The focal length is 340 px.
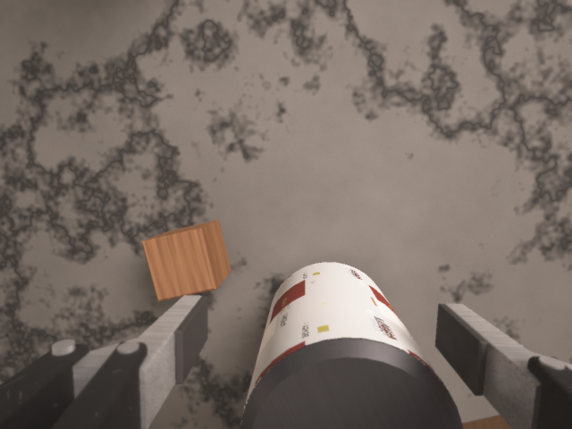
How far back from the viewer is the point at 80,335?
0.228 m

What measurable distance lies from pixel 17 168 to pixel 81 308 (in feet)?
0.328

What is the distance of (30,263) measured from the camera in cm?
22.5

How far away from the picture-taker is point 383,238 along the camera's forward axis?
0.211 metres

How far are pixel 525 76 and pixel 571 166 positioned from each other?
60 millimetres

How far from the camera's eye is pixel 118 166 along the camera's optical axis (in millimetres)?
215

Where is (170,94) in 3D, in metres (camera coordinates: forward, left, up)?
(0.209, 0.071, 0.074)

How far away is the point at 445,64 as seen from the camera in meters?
0.198

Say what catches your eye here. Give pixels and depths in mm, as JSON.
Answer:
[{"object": "can", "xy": [341, 360], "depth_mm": 105}, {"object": "block", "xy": [187, 260], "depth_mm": 179}]

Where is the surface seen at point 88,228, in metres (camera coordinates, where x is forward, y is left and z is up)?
(0.220, 0.129, -0.009)

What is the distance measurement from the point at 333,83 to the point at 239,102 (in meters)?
0.058

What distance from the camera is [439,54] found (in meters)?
0.198

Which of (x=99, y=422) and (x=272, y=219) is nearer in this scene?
(x=99, y=422)

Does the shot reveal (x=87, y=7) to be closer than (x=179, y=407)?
Yes

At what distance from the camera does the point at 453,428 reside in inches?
4.17

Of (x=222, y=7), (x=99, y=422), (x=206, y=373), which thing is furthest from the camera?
(x=206, y=373)

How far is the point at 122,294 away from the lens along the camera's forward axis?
224mm

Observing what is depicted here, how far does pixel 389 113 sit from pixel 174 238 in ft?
0.468
